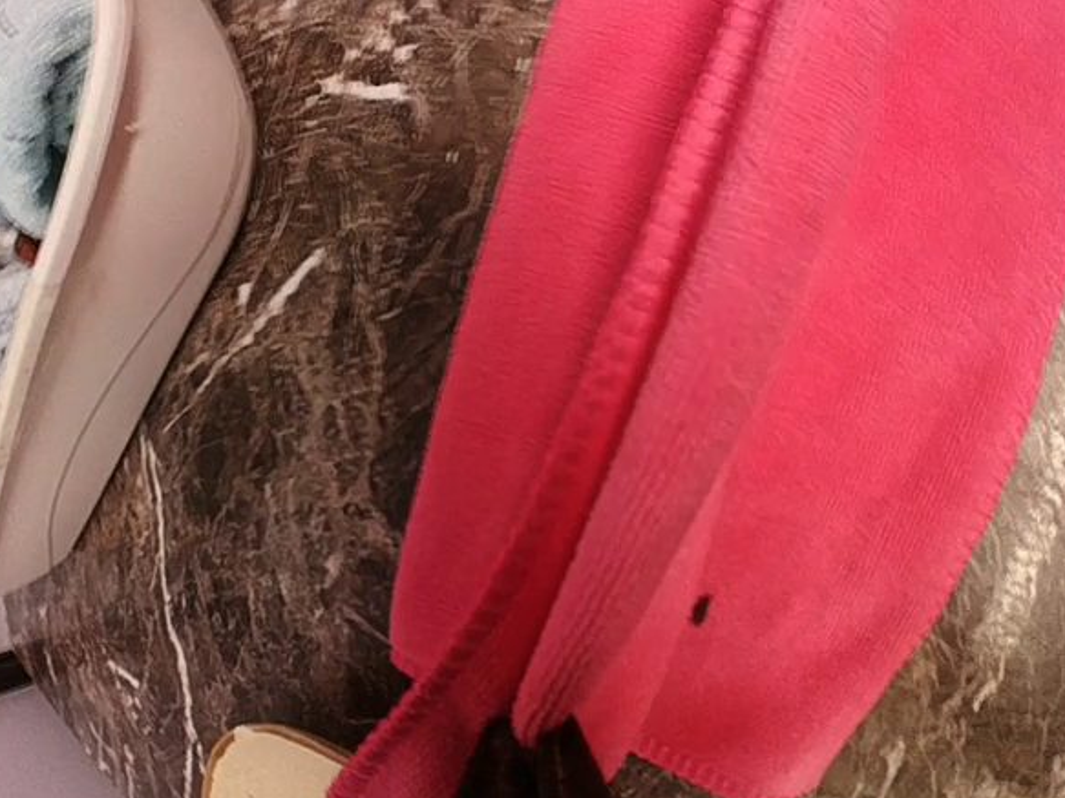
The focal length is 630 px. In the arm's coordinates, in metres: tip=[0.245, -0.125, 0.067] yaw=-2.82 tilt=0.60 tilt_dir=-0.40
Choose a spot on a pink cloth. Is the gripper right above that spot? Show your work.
Pink cloth: pixel (759, 424)
Spot straight below the gripper: (639, 621)
Error right in the image ≈ 0.028 m
Error up in the image ≈ 0.049 m
Image right, in the arm's axes = (cos(yaw), sin(yaw)) = (cos(-2.82), sin(-2.82)) = (-0.949, -0.316)
Image up, in the arm's axes = (-sin(yaw), cos(yaw)) = (0.316, -0.949)
Move = error right × image right + error up × image up = 0.028 × (-0.949, -0.316) + 0.049 × (0.316, -0.949) = (-0.011, -0.055) m
New position = tip + move = (0.245, -0.125) + (-0.011, -0.055) = (0.234, -0.180) m
Length of the move = √((-0.011)² + (-0.055)²) = 0.056 m
Lined up (within 0.02 m)? 0.056 ≥ 0.02, so no
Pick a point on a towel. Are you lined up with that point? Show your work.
Towel: pixel (31, 126)
Spot straight below the gripper: (639, 621)
Error right in the image ≈ -0.159 m
Error up in the image ≈ 0.143 m
Image right, in the arm's axes = (cos(yaw), sin(yaw)) = (cos(-2.82), sin(-2.82)) = (-0.949, -0.316)
Image up, in the arm's axes = (-sin(yaw), cos(yaw)) = (0.316, -0.949)
Move = error right × image right + error up × image up = -0.159 × (-0.949, -0.316) + 0.143 × (0.316, -0.949) = (0.196, -0.085) m
New position = tip + move = (0.245, -0.125) + (0.196, -0.085) = (0.441, -0.210) m
Length of the move = √(0.196² + (-0.085)²) = 0.214 m
Lined up (within 0.02 m)? 0.214 ≥ 0.02, so no
